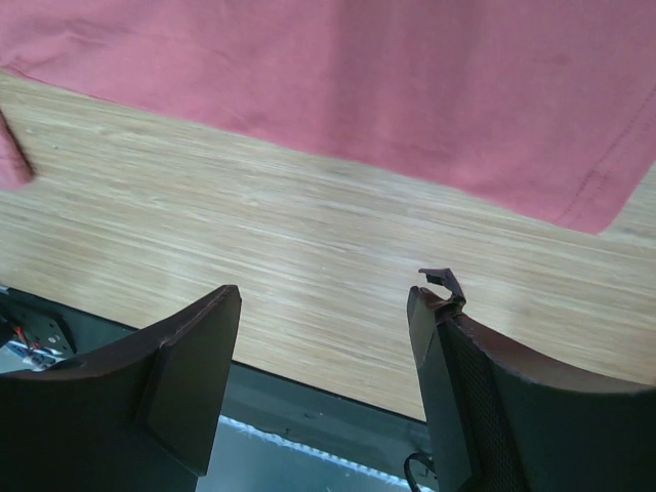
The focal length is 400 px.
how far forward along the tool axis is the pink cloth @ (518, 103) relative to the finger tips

0.078 metres

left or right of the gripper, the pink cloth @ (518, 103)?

right

